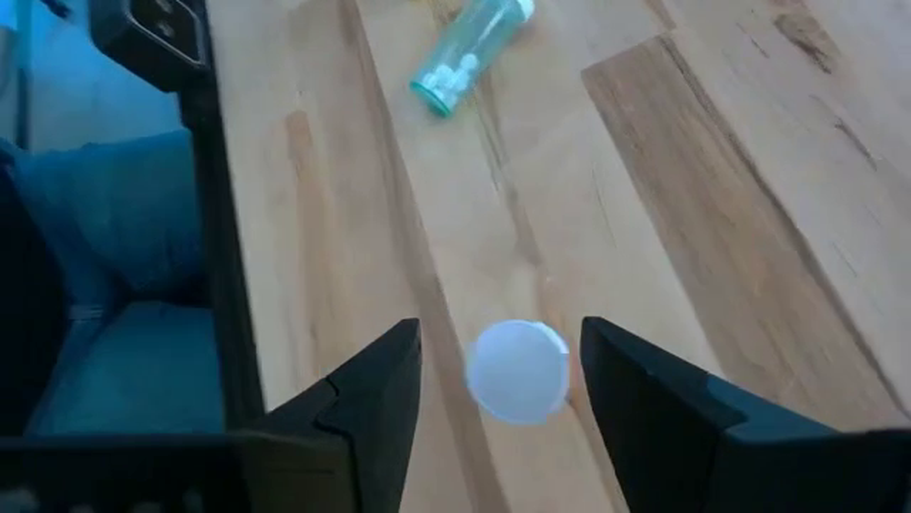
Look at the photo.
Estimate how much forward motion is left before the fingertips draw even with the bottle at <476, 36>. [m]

0.133 m

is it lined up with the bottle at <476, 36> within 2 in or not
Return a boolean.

False

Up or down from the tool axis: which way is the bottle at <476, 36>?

Up

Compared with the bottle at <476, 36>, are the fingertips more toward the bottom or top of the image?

Bottom

